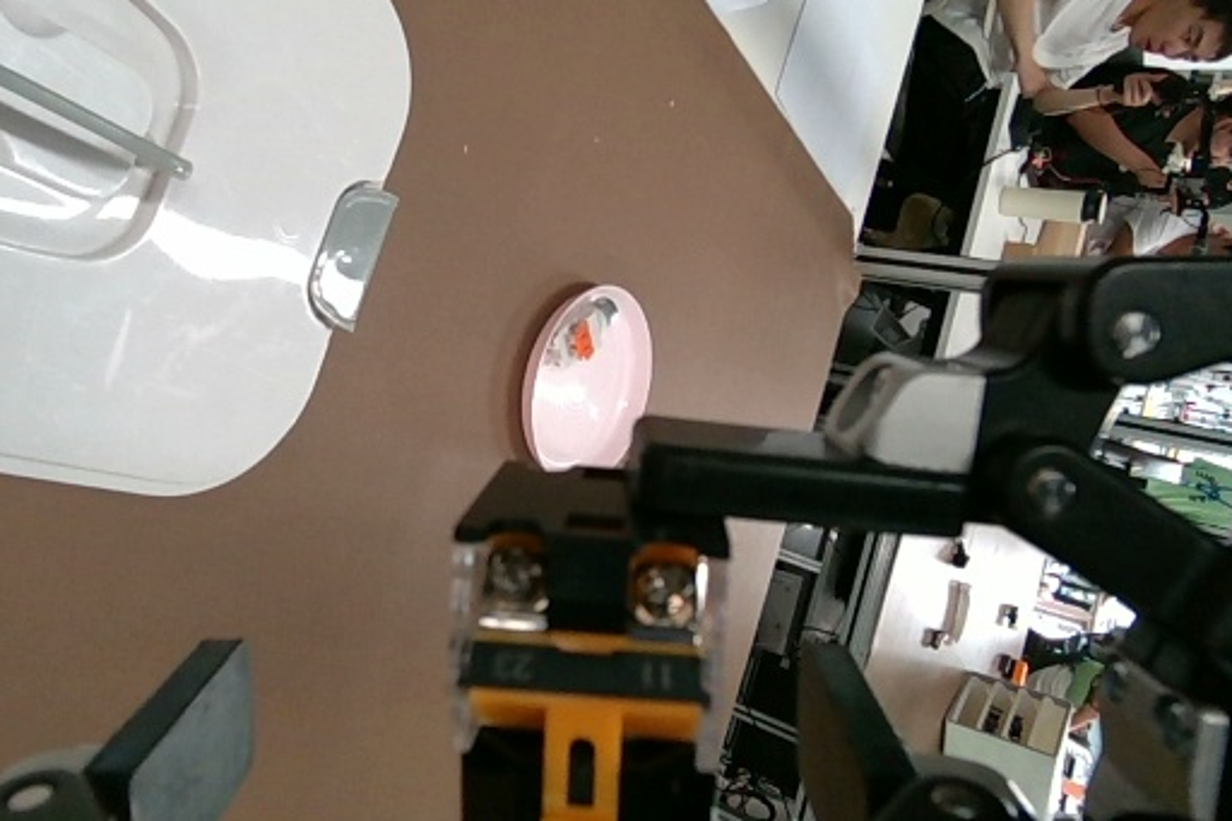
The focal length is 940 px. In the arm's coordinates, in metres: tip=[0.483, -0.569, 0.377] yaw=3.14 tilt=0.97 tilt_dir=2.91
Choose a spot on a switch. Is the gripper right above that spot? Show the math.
Switch: pixel (576, 706)
Going straight down, the gripper lands at: (524, 695)
Gap right in the image ≈ -0.006 m (measured in the arm's xy plane; from this camera angle, the point appears right of the landing spot)
Gap up in the image ≈ 0.008 m
Image right, in the arm's axes = (cos(yaw), sin(yaw)) = (cos(3.14), sin(3.14)) = (-1.000, 0.002)
Image up, in the arm's axes = (-sin(yaw), cos(yaw)) = (-0.002, -1.000)
Move = gap right × image right + gap up × image up = -0.006 × (-1.000, 0.002) + 0.008 × (-0.002, -1.000) = (0.006, -0.008) m
Target = tip + move = (0.483, -0.569) + (0.006, -0.008) = (0.489, -0.577) m
Distance to move = √(0.006² + (-0.008)²) = 0.010 m
Lined up (within 0.02 m)? 0.010 < 0.02, so yes
